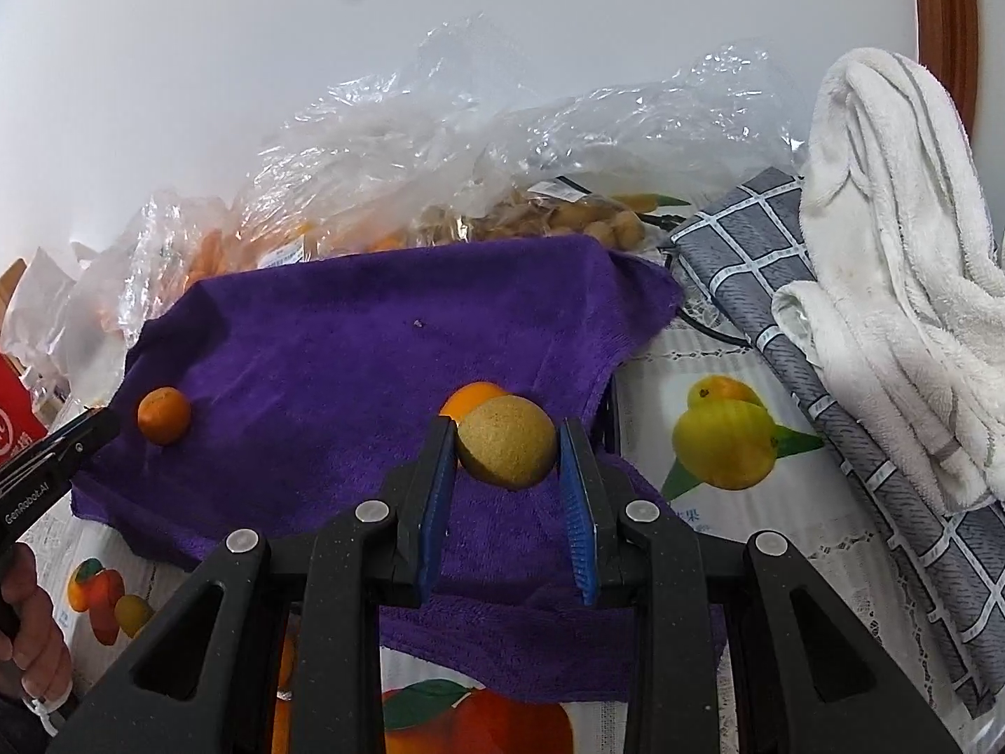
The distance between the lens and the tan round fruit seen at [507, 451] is 10.2 centimetres.
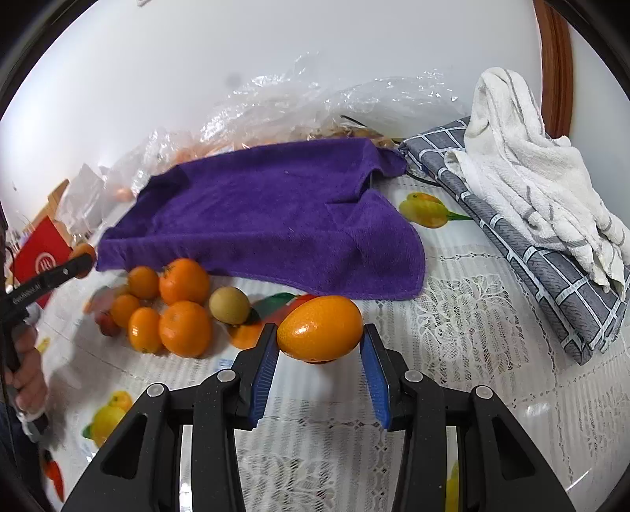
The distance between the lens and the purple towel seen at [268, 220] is 23.3 centimetres.
